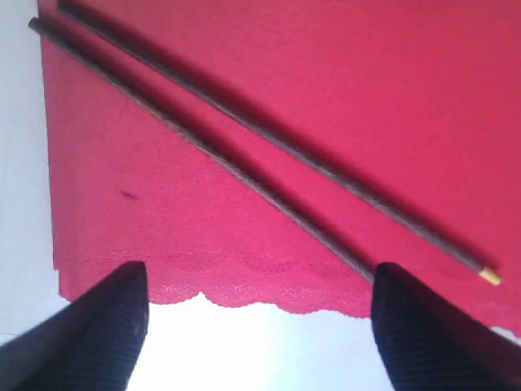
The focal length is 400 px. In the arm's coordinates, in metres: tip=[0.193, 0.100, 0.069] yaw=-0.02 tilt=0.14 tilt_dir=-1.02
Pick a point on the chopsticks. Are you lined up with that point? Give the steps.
Chopsticks: at (245, 121)
Going straight down, the gripper lands at: (248, 175)
Offset right in the image: about -0.003 m
Offset up in the image: about 0.027 m
Image right, in the arm's axes = (cos(yaw), sin(yaw)) = (cos(-0.02), sin(-0.02)) = (1.000, -0.020)
Image up, in the arm's axes = (-sin(yaw), cos(yaw)) = (0.020, 1.000)
Move = offset right * image right + offset up * image up = -0.003 * (1.000, -0.020) + 0.027 * (0.020, 1.000) = (-0.002, 0.027) m
New position = tip + move = (0.193, 0.100) + (-0.002, 0.027) = (0.191, 0.127) m
Distance to move = sqrt((-0.002)^2 + 0.027^2) = 0.027 m
Lined up (within 0.02 m)? 0.027 >= 0.02, so no
